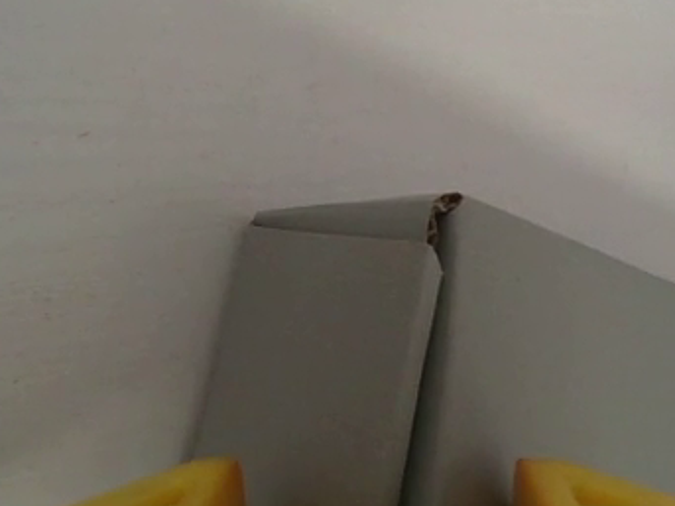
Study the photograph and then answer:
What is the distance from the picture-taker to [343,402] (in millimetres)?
88

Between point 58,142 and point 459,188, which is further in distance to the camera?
point 459,188

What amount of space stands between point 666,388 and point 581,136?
0.235 ft

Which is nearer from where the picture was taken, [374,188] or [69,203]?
[69,203]

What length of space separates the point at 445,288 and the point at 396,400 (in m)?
0.014

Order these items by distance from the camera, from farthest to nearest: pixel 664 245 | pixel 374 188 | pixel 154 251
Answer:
pixel 664 245
pixel 374 188
pixel 154 251

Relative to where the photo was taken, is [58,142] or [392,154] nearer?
[58,142]

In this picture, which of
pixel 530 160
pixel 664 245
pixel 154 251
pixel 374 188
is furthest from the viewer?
pixel 664 245

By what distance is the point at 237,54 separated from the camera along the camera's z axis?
0.116 meters

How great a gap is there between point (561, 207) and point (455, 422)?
0.095 meters

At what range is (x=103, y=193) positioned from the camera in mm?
107

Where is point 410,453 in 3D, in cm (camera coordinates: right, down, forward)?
(0.8, 2.1, 8.3)

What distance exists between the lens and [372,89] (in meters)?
0.133

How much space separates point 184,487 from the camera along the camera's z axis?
84mm

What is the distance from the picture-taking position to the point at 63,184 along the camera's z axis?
0.103 meters

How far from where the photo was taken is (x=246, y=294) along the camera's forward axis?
0.112m

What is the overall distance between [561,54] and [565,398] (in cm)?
9.1

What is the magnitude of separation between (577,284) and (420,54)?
0.185 feet

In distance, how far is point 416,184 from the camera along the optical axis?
5.54 inches

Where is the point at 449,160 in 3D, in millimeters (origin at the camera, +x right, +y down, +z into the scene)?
(21, -18, 145)

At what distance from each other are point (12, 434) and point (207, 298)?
3.2 cm

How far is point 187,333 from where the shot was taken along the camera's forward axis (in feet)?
0.382

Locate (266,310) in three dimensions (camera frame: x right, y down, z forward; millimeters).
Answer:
(-9, 8, 106)
